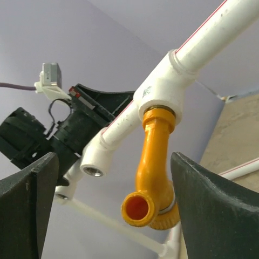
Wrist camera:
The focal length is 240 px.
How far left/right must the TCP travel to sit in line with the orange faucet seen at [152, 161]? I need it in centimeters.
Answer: 2.6 centimeters to the right, more or less.
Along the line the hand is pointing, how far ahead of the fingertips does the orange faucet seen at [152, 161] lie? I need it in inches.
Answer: The orange faucet seen at [152, 161] is 0.2 inches ahead.
